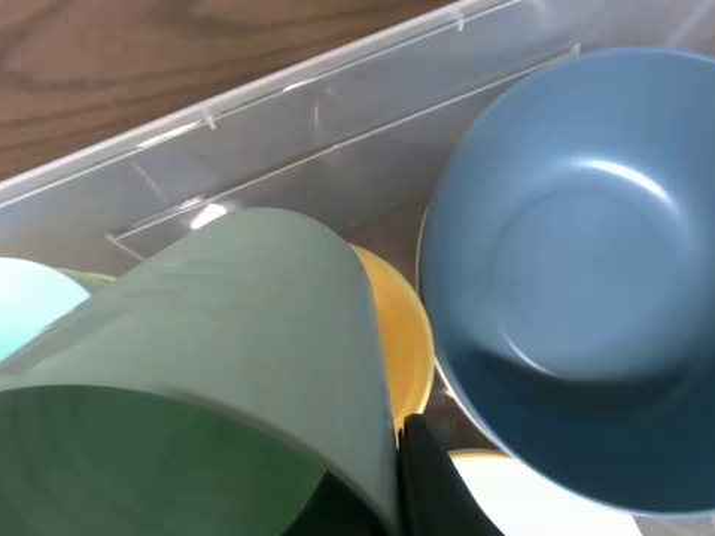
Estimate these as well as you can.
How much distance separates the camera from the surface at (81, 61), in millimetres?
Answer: The camera is 296 millimetres from the surface at (81, 61).
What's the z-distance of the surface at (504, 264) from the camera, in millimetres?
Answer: Estimated at 231 millimetres.
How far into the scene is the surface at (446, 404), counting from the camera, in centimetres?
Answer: Looks like 25.5 centimetres.
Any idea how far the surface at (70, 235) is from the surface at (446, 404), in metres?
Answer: I'd say 0.188 metres.
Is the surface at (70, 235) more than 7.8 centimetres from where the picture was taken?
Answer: Yes.
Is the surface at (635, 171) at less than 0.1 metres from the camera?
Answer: No.
